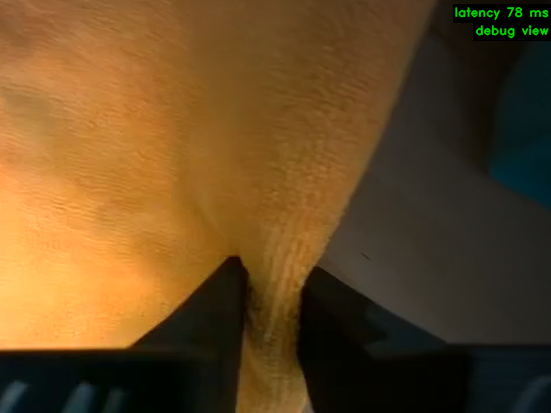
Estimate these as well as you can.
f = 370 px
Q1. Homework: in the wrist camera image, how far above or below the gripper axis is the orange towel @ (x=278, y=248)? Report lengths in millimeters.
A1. up: 13 mm

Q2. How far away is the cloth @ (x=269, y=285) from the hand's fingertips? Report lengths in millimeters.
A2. ~18 mm

